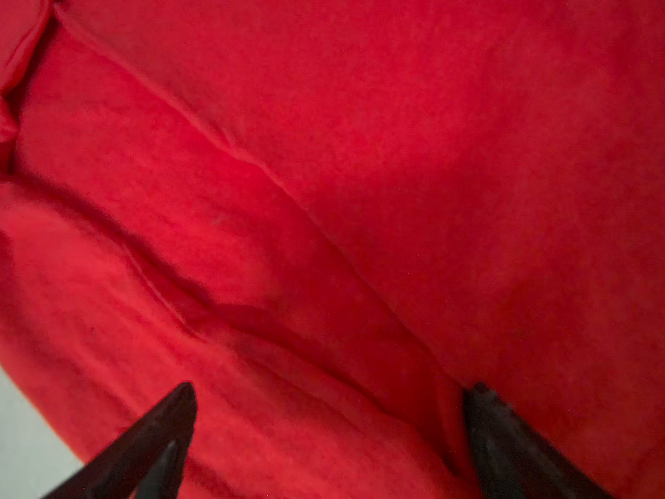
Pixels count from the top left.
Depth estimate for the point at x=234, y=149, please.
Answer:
11.2 cm
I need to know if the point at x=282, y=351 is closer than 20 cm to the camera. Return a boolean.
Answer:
True
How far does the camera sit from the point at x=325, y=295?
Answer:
10.9 cm
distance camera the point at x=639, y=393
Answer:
8.4 cm
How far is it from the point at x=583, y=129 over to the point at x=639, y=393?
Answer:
7.7 cm
